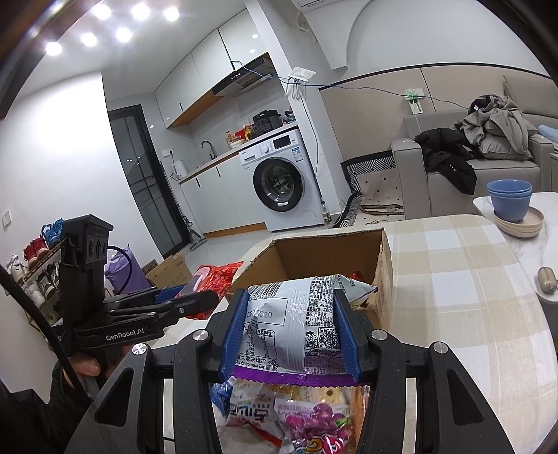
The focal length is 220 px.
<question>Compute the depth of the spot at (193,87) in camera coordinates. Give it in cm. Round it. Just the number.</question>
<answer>203</answer>
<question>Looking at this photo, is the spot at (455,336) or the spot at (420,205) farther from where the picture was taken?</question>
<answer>spot at (420,205)</answer>
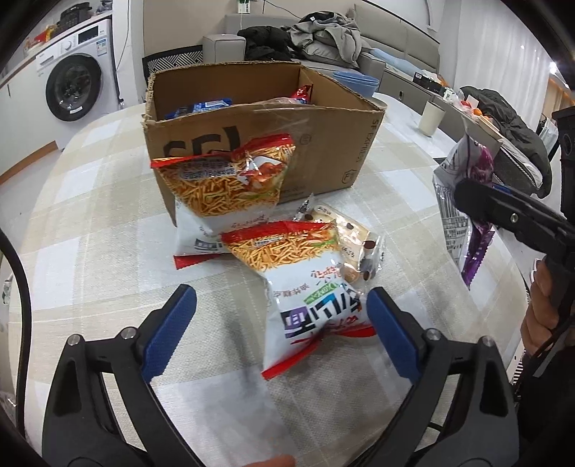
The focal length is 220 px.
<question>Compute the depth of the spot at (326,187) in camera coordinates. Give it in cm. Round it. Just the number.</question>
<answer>28</answer>
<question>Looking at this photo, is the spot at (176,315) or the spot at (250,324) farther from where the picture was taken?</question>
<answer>spot at (250,324)</answer>
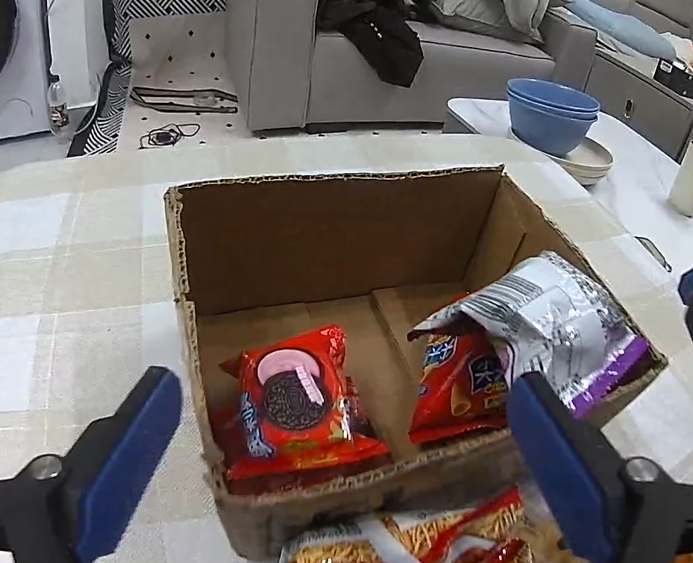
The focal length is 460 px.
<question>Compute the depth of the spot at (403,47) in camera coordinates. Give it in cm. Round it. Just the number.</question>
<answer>137</answer>
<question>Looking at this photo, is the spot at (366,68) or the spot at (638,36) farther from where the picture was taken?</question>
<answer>spot at (638,36)</answer>
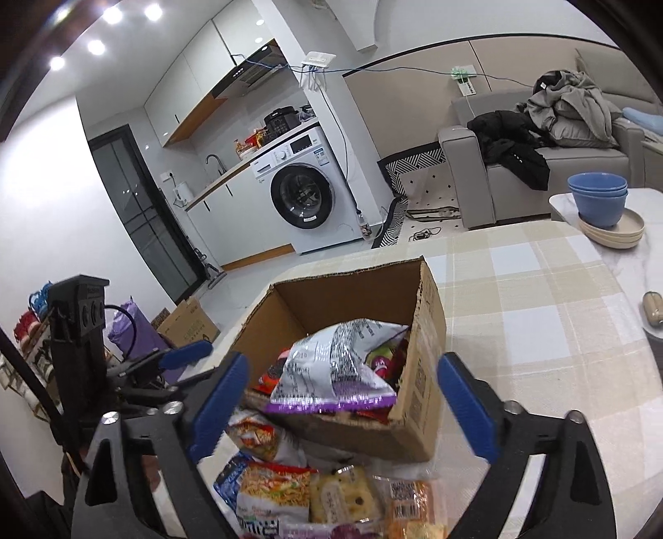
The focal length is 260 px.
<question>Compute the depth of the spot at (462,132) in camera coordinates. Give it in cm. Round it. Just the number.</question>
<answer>117</answer>
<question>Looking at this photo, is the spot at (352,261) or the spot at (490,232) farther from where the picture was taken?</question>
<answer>spot at (352,261)</answer>
